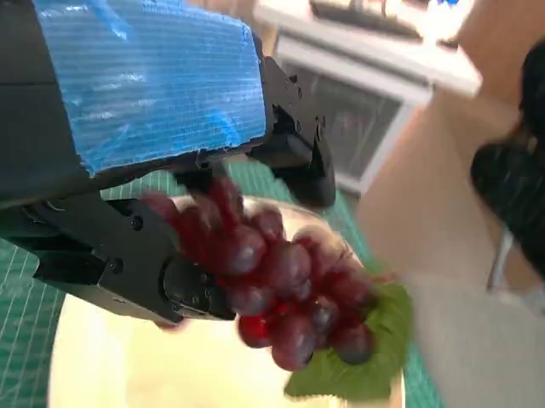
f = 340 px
I'd like to know the distance between the plate seen at x=111, y=366 and the spot at x=213, y=342. Report lengths in mm. Answer in JSON. Answer: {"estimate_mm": 76}
Answer this for the image: the spot at x=213, y=342 closer to the camera than the spot at x=323, y=27? Answer in JSON. Answer: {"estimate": true}
Estimate depth: the plate seen at x=111, y=366. Report lengths in mm. Answer in JSON. Answer: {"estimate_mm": 239}
Find the depth of the spot at x=427, y=88. Report lengths in mm. Answer in JSON. Answer: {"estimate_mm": 1082}
Please report the distance between the lens and the spot at x=180, y=360. Report lengths in mm. Answer in JSON. Answer: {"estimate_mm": 256}
Length of the straight line joining the spot at x=190, y=359 and the spot at x=180, y=360? Report lengths in mm. Answer in JSON. Answer: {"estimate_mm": 7}
Camera-to-spot at x=190, y=359 range? Report lengths in mm. Answer in JSON. Answer: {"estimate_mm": 259}
Checking: how far is the spot at x=169, y=366 from my camera right now? Report lengths in mm. Answer in JSON. Answer: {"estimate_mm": 251}
